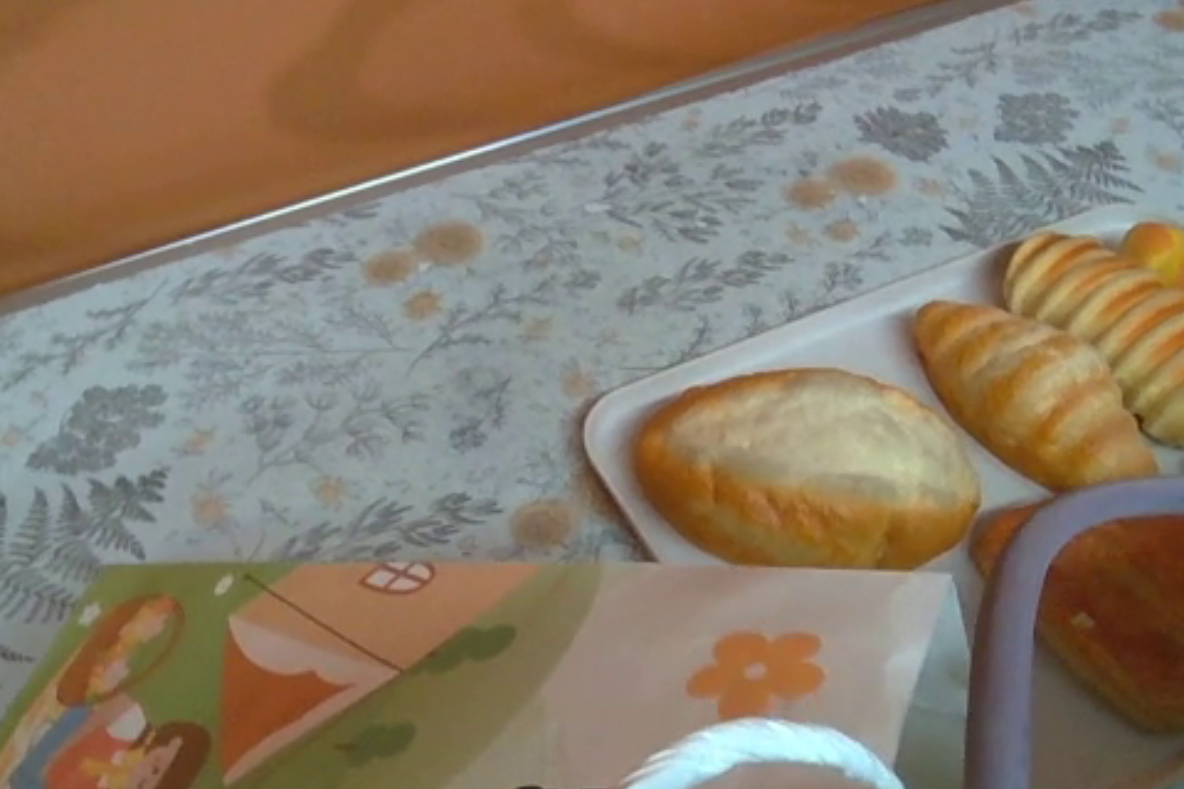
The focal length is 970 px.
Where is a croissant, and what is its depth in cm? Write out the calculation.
Location: (1037, 395)
Edge pixels: (985, 443), (1086, 342)
Apparent size = √((1086 − 985)² + (443 − 342)²) = 143 px
True size ≈ 6.2 cm
Depth = focal length × true size / apparent size = 970 × 6.2 / 143 = 42.1 cm
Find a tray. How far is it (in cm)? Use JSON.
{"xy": [1101, 765], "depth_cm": 37.0}
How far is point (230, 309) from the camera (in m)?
0.541
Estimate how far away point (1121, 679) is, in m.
0.372
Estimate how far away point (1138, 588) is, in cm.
37.6
